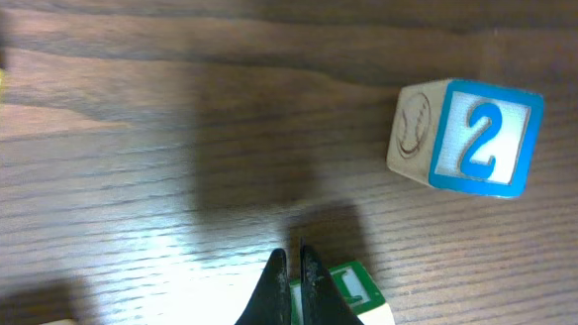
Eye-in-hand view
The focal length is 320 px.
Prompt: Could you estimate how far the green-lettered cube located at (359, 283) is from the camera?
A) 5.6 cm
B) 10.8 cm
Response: B) 10.8 cm

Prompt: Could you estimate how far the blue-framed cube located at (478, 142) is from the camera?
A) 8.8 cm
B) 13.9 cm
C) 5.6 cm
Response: A) 8.8 cm

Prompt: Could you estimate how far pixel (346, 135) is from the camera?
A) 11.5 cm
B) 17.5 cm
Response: A) 11.5 cm

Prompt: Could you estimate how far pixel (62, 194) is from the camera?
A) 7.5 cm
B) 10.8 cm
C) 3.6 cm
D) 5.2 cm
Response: B) 10.8 cm

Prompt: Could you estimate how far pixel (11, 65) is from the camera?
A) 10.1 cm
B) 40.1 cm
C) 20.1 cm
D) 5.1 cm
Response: A) 10.1 cm

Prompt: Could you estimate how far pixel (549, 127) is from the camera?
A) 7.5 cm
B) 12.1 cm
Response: B) 12.1 cm

